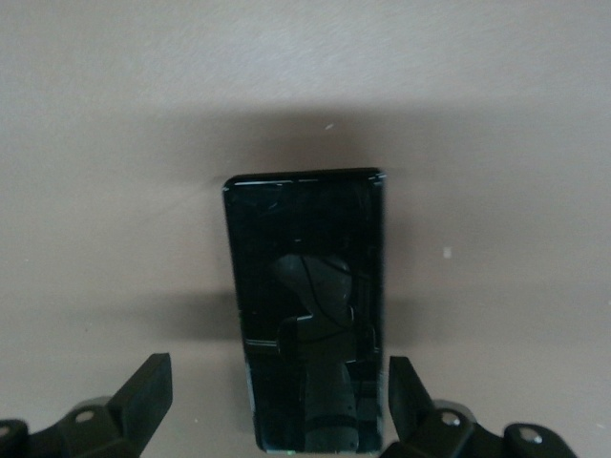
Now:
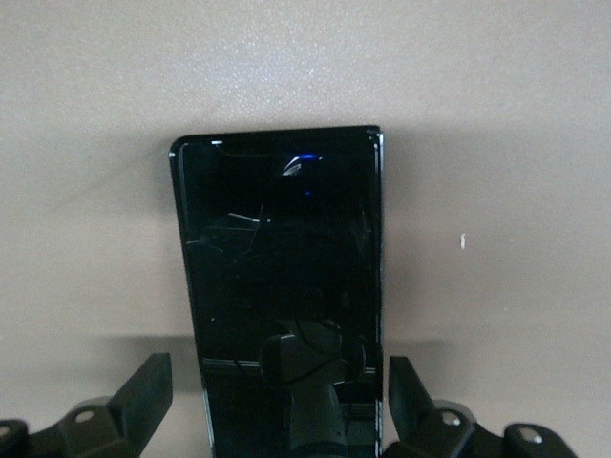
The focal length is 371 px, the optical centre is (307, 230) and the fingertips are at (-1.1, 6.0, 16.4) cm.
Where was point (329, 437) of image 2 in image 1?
[341, 411]
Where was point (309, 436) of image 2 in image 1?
[323, 409]
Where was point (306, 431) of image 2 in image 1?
[320, 405]
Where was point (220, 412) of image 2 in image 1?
[259, 384]
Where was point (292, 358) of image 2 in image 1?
[308, 339]
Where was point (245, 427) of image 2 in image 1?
[279, 395]
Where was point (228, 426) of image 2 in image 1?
[265, 395]
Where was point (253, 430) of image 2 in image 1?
[285, 397]
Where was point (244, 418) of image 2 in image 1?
[278, 387]
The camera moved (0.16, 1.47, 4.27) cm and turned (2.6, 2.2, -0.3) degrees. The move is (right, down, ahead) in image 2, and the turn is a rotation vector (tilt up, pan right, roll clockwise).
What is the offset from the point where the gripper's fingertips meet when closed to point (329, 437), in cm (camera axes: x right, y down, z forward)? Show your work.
Match in image 1: (341, 411)
Lens distortion: small
Without the rotation = (341, 411) rotated by (-2.6, -2.2, 0.3) degrees = (326, 432)
Parallax in y = 432 - 437 = -5 px, too small to triangulate
Depth by eye: about 14.5 cm
Right of the camera = (x - centre x) * depth / focal length = (329 - 307) * 14.5 / 371 = 0.9 cm
Down from the camera = (y - centre y) * depth / focal length = (437 - 230) * 14.5 / 371 = 8.1 cm
Offset = (right, down, depth) - fingertips = (0.9, 8.1, 14.5) - (-1.1, 6.0, 16.4) = (2.0, 2.1, -1.9) cm
Would the fingertips close on that exact spot? no
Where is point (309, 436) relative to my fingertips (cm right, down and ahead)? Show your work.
Match in image 1: (323, 409)
Lens distortion: small
Without the rotation = (323, 409) rotated by (-2.6, -2.2, 0.3) degrees = (308, 430)
Parallax in y = 430 - 436 = -6 px, too small to triangulate
Depth by eye: about 14.5 cm
Right of the camera = (x - centre x) * depth / focal length = (309 - 307) * 14.5 / 371 = 0.1 cm
Down from the camera = (y - centre y) * depth / focal length = (436 - 230) * 14.5 / 371 = 8.1 cm
Offset = (right, down, depth) - fingertips = (0.1, 8.1, 14.5) - (-1.1, 6.0, 16.4) = (1.2, 2.1, -1.9) cm
Would the fingertips close on that exact spot? no
